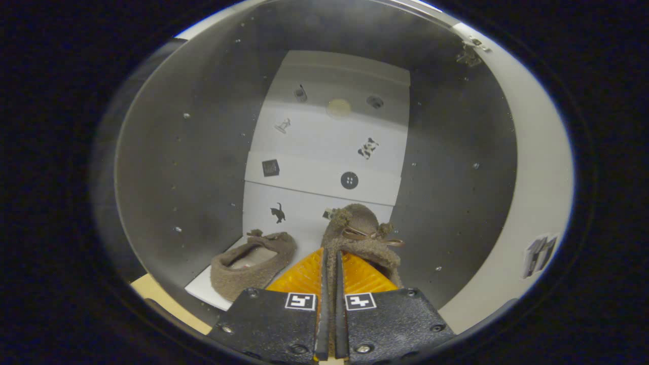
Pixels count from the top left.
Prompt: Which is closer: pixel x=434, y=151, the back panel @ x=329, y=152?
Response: That's pixel x=434, y=151.

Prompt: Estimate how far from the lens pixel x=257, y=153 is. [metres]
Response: Roughly 0.330 metres from the viewpoint.

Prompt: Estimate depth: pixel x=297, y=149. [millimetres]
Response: Depth: 336 millimetres.

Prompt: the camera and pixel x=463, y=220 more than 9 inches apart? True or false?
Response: False

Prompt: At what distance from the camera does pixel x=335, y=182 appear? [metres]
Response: Pixel x=335, y=182 sits about 0.349 metres away.

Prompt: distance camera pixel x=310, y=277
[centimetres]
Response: Roughly 9.5 centimetres from the viewpoint.

